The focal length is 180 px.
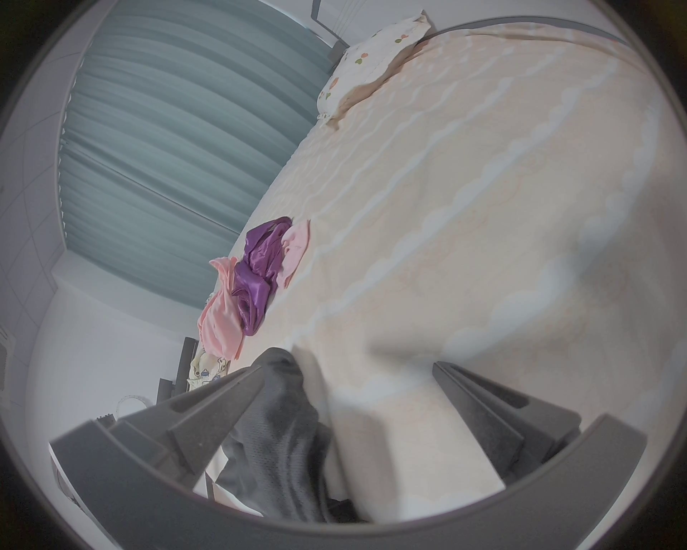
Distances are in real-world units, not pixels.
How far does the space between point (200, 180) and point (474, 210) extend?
6.019 ft

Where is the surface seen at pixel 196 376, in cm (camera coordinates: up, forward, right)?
(-23.5, 32.8, -33.9)

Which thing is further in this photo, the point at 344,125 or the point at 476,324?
the point at 344,125

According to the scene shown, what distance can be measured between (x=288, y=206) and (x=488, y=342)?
1.485ft

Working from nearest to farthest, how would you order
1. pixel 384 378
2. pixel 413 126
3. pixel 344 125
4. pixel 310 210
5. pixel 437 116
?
1. pixel 384 378
2. pixel 437 116
3. pixel 413 126
4. pixel 310 210
5. pixel 344 125

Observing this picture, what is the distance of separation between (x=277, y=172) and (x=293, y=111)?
479mm

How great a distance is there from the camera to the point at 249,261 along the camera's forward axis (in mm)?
307

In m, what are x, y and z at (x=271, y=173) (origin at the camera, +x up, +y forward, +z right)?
(0.817, 1.319, -0.571)

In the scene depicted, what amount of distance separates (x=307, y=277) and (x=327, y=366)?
11.0 cm

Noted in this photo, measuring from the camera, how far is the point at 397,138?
19.2 cm

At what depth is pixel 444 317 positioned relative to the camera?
9.3 cm

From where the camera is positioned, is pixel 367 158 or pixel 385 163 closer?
pixel 385 163

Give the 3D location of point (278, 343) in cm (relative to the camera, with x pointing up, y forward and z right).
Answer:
(-8.4, 21.7, -8.0)

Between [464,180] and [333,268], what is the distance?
0.139m

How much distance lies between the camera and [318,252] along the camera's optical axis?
22.3cm

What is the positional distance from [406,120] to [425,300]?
0.239m

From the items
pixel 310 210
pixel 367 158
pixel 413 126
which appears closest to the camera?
pixel 413 126

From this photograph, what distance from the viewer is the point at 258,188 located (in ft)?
4.548

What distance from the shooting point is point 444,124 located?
141 mm

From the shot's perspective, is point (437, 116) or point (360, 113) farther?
point (360, 113)

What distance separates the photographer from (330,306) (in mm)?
170

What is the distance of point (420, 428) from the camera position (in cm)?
7.6

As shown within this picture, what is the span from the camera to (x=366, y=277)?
5.88 inches
